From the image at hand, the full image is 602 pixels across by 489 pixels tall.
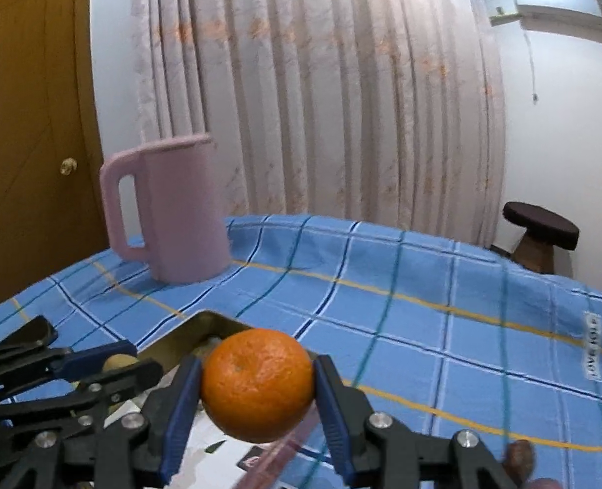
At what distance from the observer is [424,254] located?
390 millimetres

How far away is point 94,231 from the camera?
36.73 inches

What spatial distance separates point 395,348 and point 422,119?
152.3 centimetres

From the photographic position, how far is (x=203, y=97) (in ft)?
3.048

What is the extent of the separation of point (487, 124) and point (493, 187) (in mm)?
494

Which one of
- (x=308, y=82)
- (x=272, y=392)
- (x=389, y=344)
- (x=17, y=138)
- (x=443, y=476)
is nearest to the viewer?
(x=443, y=476)

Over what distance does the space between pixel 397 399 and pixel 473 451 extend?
195mm

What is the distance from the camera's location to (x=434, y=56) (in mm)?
1385

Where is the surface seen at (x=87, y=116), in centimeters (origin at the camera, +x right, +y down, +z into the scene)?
(-71.7, -48.7, 80.5)

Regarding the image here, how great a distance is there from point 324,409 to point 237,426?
0.032 meters

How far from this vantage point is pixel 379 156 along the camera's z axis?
137.0cm

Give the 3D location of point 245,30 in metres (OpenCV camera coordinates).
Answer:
(-0.167, -0.817, 0.920)

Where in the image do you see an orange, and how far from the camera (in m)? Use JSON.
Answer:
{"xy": [257, 384], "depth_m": 0.095}

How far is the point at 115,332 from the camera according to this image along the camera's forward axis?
30.8 centimetres

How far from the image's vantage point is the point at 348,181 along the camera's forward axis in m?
1.363

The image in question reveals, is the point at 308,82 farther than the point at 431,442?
Yes

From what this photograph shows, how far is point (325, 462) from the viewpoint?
6.99 inches

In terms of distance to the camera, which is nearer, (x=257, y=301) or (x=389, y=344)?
(x=389, y=344)
